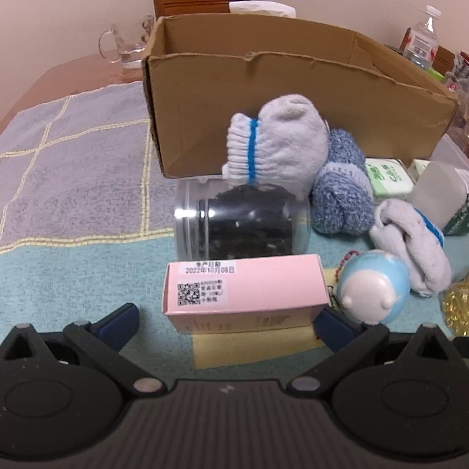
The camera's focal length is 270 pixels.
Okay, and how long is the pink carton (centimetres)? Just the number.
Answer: 8.0
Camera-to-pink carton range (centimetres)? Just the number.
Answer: 12.4
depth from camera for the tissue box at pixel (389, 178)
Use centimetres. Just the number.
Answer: 20.6
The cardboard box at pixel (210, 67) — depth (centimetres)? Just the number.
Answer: 13.9
